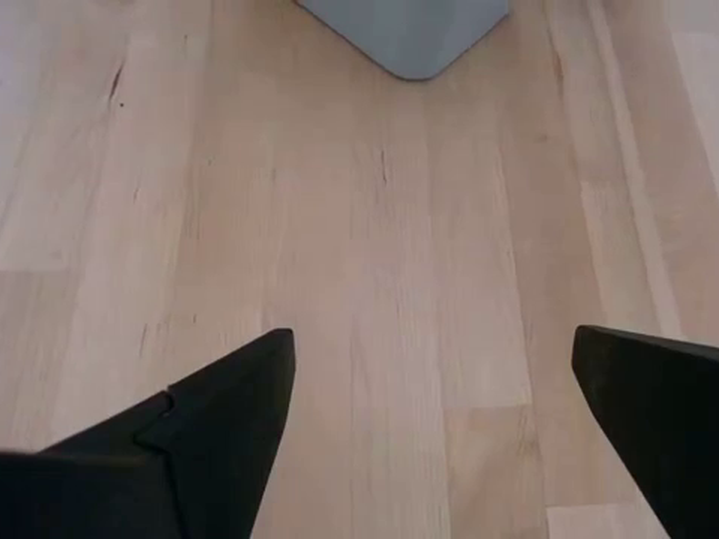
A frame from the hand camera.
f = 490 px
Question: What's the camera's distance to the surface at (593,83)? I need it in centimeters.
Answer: About 32.3cm from the camera.

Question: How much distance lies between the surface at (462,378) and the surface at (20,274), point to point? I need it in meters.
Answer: My estimate is 0.236m.

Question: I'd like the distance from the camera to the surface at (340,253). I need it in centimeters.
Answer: That's 27.3cm.

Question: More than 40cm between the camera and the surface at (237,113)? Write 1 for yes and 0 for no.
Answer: 0

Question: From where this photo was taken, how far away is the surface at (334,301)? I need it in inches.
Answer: Close to 10.4in.

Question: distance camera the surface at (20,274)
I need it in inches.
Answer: About 10.4in.

